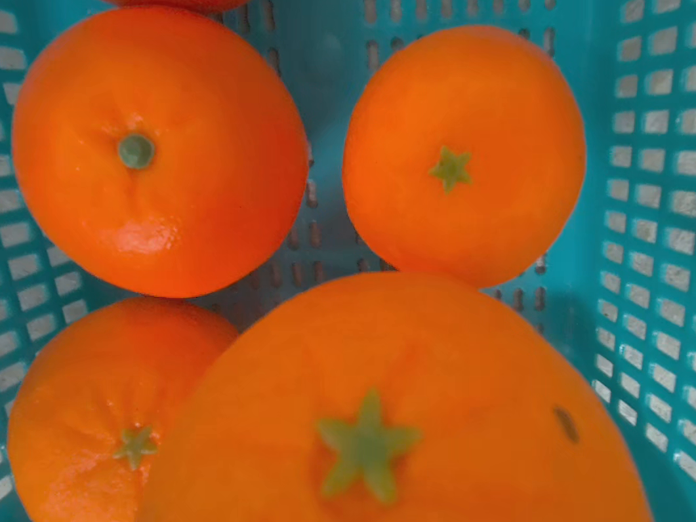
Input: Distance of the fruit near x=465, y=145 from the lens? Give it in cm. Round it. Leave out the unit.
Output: 11
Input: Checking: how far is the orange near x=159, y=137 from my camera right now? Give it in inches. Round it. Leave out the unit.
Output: 4
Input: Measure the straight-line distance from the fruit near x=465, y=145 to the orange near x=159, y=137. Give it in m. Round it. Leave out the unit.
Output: 0.08
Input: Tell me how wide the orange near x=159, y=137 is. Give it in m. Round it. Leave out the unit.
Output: 0.07
